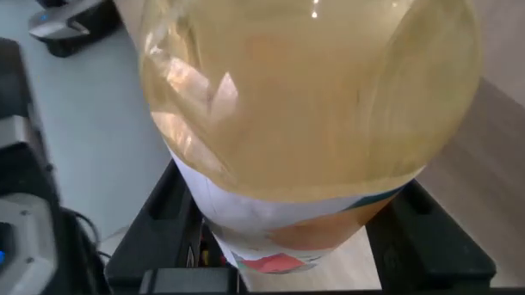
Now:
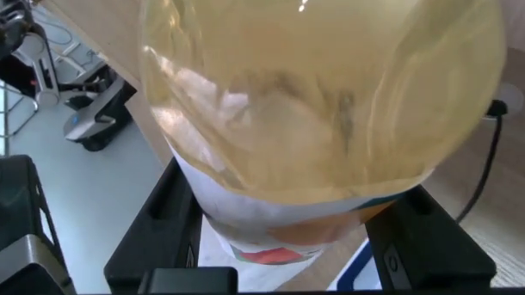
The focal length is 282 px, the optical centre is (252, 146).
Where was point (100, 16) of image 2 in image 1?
out of view
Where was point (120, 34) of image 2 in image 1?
out of view
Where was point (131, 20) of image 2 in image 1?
out of view
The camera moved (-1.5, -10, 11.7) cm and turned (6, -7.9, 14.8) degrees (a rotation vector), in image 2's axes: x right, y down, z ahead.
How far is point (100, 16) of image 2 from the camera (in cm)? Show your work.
Match in image 1: out of view, so can't triangulate
Estimated depth ≈ 57.7 cm
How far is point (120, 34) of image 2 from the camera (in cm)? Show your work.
Match in image 1: out of view, so can't triangulate
Estimated depth ≈ 61.6 cm
